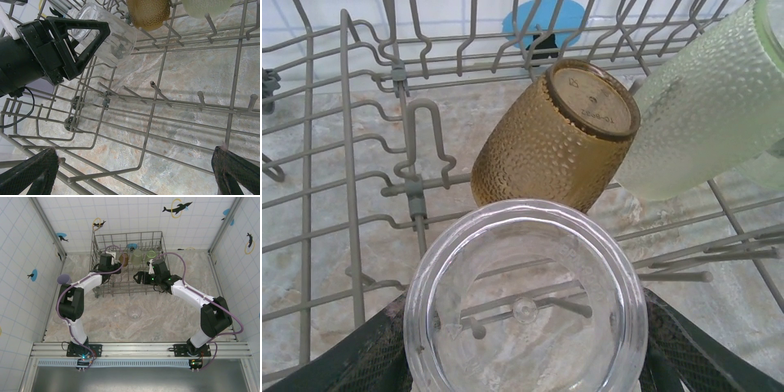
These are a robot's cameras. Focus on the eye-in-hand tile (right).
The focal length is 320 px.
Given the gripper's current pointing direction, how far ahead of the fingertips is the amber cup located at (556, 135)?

6 cm

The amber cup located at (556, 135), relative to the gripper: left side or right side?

Right

